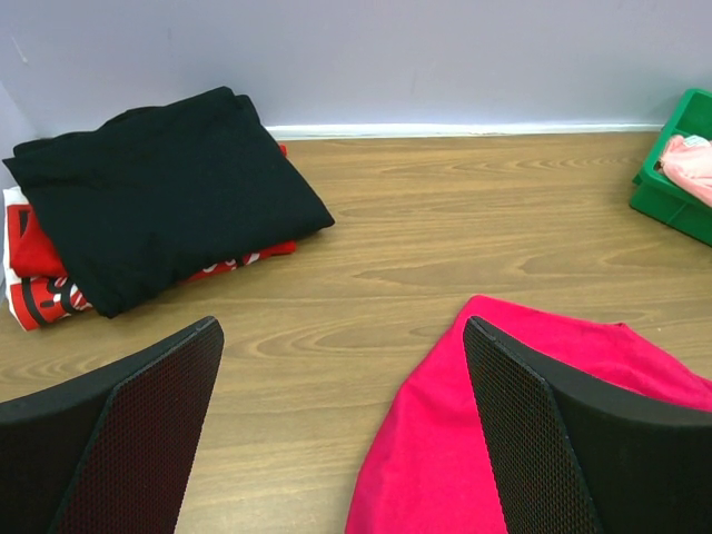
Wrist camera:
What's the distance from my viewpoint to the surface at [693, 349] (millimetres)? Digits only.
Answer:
448
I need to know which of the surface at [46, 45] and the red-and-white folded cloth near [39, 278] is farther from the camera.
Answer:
surface at [46, 45]
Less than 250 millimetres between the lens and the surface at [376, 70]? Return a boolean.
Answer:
false
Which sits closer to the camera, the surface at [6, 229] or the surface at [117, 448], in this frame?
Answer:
surface at [117, 448]
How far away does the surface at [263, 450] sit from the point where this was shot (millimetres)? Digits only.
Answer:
369
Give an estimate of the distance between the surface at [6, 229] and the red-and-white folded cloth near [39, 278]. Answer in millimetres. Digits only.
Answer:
81
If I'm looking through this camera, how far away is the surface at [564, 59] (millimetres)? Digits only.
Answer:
583
